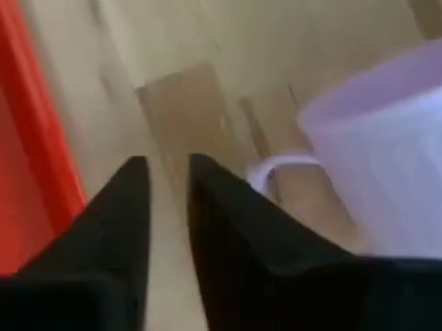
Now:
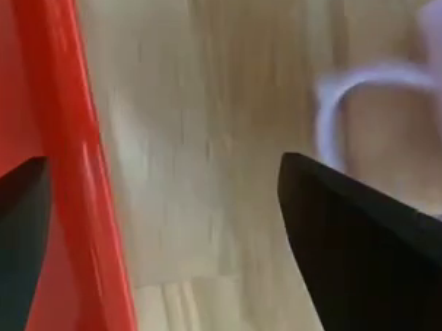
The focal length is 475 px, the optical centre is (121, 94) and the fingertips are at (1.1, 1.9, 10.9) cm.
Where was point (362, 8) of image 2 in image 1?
[268, 114]
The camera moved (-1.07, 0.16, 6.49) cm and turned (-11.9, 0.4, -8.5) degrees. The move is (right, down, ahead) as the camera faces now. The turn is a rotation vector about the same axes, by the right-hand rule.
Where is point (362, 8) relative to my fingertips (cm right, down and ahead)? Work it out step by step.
Match in image 1: (268, 114)
Lens distortion: small
Corrected for the turn = (268, 114) rotated by (11.9, -0.4, 8.5) degrees = (268, 37)
Disparity in x = 268 − 362 = -94 px
Pixels from centre = 268 − 121 = 147 px
Depth = (focal length × move right − pixels from centre × move ahead) ÷ disparity = (475 × (-1.07) − 147 × 6.49) ÷ (-94) = (-508.25 − 954.03) ÷ (-94) = -1462.28 ÷ (-94) = 15.6 cm
Right of the camera = (x − centre x) × depth ÷ focal length = (362 − 121) × 15.6 ÷ 475 = 7.9 cm
Down from the camera = (y − centre y) × depth ÷ focal length = (8 − 94) × 15.6 ÷ 475 = -2.8 cm
From the fingertips = (right, down, depth) − fingertips = (7.9, -2.8, 15.6) − (1.1, 1.9, 10.9) = (6.8, -4.7, 4.7) cm
Is that point where the fingertips would close? no
